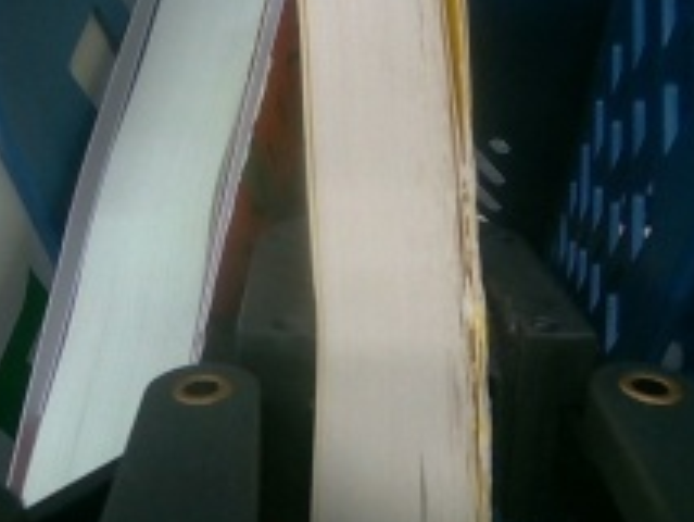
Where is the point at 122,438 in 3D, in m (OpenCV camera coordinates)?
(-0.022, 0.017, 0.068)

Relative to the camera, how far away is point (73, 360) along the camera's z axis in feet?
0.29

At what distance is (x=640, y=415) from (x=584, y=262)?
0.300ft

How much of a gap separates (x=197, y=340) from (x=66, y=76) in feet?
0.15

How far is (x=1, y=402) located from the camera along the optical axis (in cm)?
9.7

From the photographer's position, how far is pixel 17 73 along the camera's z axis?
0.09 metres

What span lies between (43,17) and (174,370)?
0.164 ft

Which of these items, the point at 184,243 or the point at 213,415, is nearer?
the point at 213,415

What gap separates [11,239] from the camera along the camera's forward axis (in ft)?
0.31

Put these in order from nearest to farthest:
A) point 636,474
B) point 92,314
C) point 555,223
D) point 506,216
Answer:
point 636,474 → point 92,314 → point 555,223 → point 506,216

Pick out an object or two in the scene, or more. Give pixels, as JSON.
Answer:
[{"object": "yellow book", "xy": [386, 239]}]

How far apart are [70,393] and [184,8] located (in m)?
0.06

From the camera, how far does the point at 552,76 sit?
0.18m

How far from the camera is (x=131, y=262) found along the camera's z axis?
3.60 inches

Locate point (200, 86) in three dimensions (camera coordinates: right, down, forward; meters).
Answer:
(-0.022, -0.026, 0.103)

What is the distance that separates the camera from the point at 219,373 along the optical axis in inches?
2.81

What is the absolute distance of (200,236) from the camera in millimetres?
93

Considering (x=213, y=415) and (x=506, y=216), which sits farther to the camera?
(x=506, y=216)
